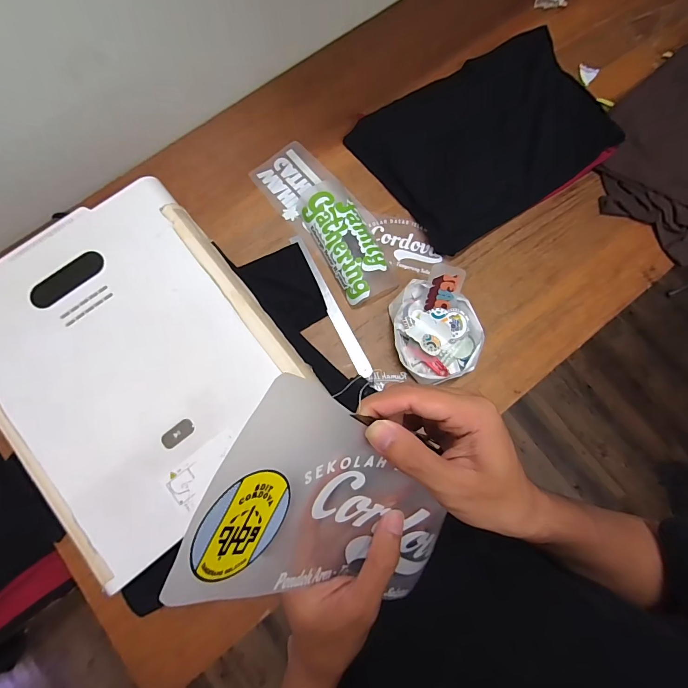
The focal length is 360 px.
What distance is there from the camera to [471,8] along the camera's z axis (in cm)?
90.1

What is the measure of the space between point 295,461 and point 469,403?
0.340ft

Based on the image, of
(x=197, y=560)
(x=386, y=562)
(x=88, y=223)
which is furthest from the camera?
(x=88, y=223)

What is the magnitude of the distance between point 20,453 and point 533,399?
1.58 m

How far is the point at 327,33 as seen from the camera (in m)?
0.87

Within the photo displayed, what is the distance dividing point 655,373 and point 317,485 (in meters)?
1.82

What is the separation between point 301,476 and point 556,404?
5.386 feet

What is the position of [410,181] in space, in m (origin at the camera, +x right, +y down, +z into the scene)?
(0.141, -0.347, 0.777)

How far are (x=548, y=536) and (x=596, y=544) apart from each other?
5.6 centimetres

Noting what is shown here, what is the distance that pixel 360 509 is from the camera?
23.5 centimetres

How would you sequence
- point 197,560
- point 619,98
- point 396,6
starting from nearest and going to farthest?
point 197,560
point 619,98
point 396,6

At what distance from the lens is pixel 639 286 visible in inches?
29.83

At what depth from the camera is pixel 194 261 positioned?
1.886 ft

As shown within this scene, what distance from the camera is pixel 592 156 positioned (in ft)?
2.56

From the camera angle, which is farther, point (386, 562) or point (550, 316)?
point (550, 316)

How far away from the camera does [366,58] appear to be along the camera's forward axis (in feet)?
2.86

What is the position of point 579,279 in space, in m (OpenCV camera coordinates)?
(0.496, -0.137, 0.766)

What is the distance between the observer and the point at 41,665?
128.3 cm

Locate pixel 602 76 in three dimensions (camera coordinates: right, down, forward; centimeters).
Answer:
(60.4, -62.6, 85.0)

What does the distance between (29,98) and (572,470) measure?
6.303 ft

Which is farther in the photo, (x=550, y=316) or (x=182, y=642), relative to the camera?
(x=550, y=316)

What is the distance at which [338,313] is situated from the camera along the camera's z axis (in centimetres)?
74.1

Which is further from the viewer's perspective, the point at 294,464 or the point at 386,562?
the point at 386,562
